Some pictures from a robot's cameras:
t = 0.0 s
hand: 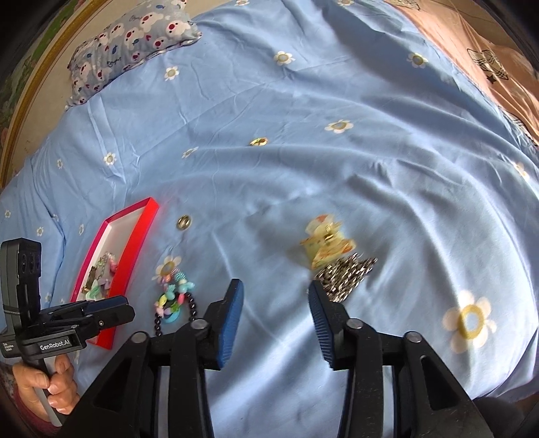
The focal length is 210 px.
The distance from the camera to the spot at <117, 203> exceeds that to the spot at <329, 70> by 14.1 cm.
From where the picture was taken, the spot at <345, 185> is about 20.8 cm away.
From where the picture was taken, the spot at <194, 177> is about 33.2 cm away.
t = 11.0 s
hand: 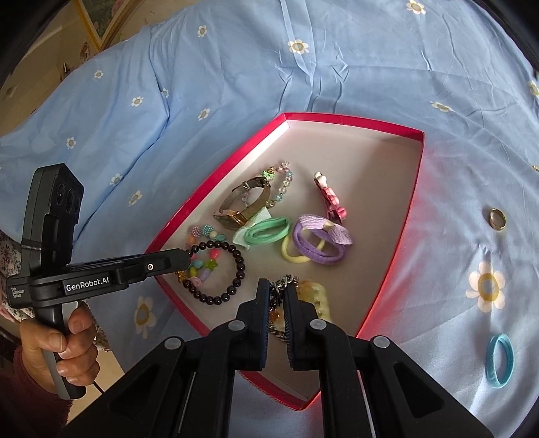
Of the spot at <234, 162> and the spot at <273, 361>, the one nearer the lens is the spot at <273, 361>.
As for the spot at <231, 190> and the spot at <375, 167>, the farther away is the spot at <231, 190>.
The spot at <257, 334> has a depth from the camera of 7.6 cm.
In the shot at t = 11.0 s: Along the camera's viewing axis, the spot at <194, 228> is 22.0 cm out.
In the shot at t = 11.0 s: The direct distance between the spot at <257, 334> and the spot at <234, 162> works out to 22.5 cm.
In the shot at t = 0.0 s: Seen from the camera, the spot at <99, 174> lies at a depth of 49.3 cm.
